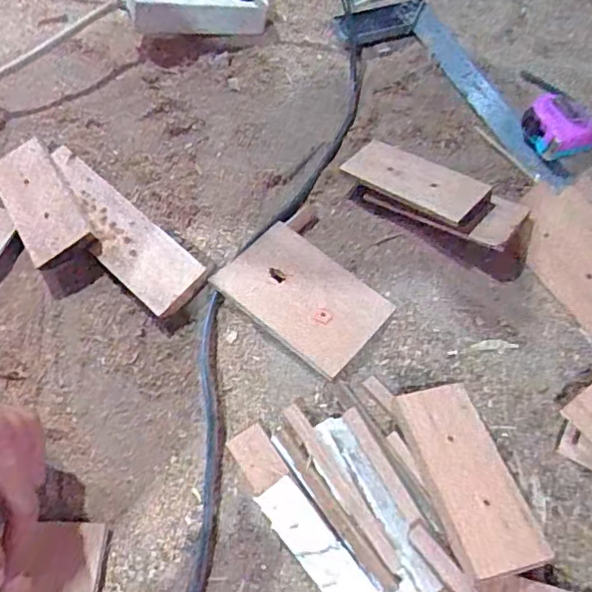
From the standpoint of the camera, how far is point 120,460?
0.399 m

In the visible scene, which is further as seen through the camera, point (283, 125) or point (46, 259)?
point (283, 125)

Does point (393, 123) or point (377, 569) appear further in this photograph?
point (393, 123)

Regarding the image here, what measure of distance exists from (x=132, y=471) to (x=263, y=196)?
265 mm

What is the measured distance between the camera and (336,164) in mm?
523

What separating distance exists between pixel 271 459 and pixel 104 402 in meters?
0.135

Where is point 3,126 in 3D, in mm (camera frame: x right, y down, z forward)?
(-286, -166, 551)

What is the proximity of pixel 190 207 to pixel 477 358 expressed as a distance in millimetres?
275

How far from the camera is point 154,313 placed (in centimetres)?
44.1

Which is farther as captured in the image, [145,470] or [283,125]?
[283,125]

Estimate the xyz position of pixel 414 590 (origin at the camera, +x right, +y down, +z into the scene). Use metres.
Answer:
(0.074, 0.184, 0.352)

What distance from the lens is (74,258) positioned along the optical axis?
1.554 ft

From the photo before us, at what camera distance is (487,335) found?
0.433m

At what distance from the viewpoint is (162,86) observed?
604 millimetres

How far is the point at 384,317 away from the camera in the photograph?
1.455 feet

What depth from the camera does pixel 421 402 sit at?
39.8cm

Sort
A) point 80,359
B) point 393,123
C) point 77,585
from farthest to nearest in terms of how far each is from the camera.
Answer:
point 393,123 > point 80,359 > point 77,585

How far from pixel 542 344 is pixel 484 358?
47 millimetres

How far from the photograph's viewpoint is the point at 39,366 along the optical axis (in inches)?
16.81

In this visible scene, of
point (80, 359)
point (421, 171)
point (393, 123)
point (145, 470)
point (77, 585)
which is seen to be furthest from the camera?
point (393, 123)

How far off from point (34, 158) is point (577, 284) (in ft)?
1.536

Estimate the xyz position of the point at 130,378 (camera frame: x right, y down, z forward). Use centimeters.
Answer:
(-12.7, 6.3, 42.9)

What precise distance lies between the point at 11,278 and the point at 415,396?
34.2 cm
